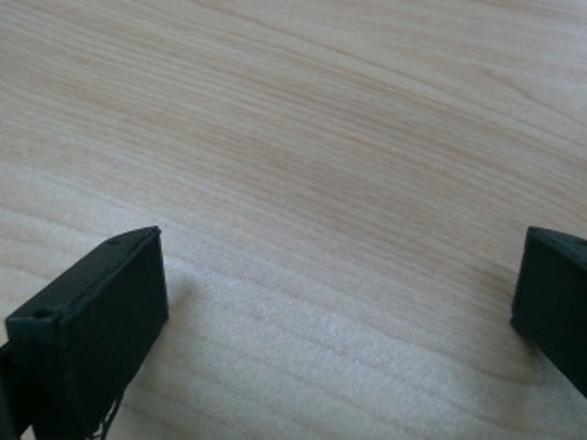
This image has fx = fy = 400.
Checking: how far is the point at (197, 305) from my camera right now?
about 10.1 cm
How far back from the lens is the point at (540, 274)?
about 7.6 cm
What depth does the camera see the point at (283, 330) at?
about 9.7 cm
Which object lies further away from the lens, the point at (443, 325) or the point at (266, 140)?
the point at (266, 140)
